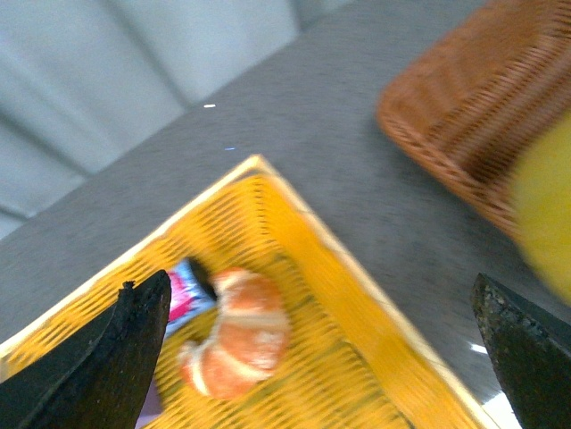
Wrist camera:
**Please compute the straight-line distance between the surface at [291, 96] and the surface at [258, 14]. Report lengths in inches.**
Around 3.7 inches.

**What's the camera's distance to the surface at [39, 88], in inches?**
I'd estimate 12.3 inches.

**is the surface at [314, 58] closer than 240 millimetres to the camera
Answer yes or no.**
no

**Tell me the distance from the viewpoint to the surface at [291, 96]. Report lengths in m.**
0.391 metres or so.

